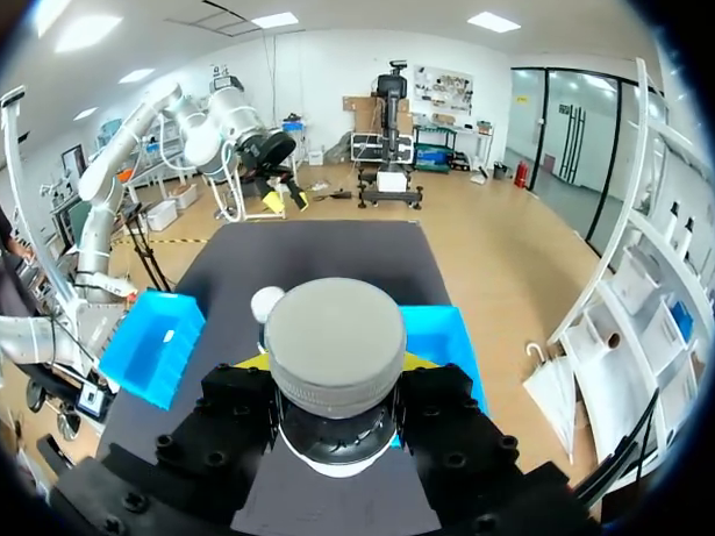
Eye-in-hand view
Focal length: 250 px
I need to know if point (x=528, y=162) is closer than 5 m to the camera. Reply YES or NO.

YES

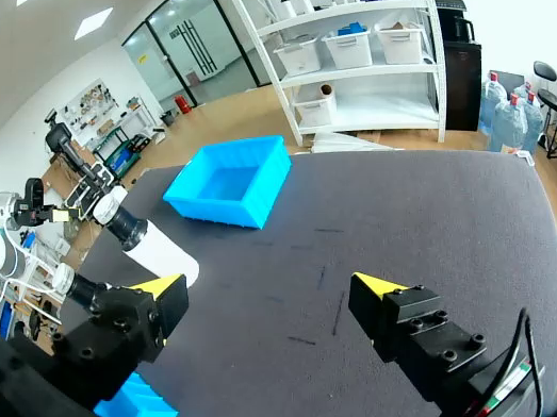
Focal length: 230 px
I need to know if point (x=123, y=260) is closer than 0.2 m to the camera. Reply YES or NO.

NO

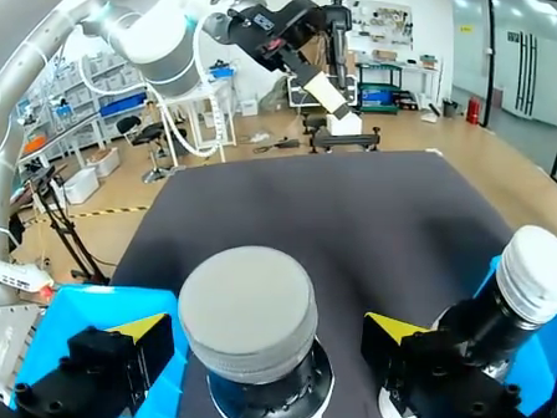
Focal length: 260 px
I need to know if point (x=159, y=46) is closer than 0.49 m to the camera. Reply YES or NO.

YES

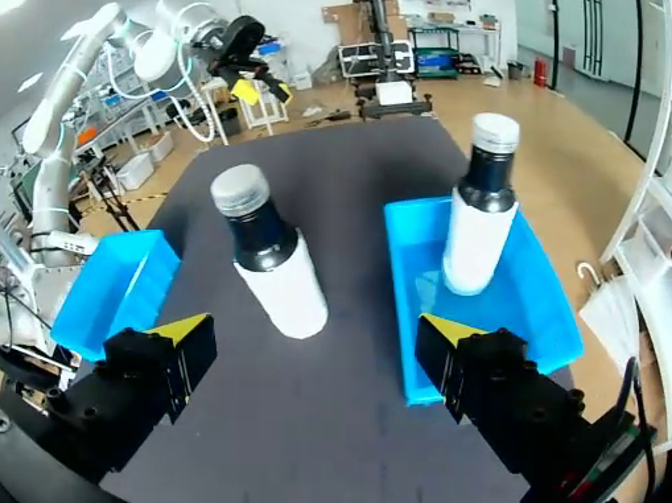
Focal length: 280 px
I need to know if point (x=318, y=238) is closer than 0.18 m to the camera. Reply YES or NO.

NO

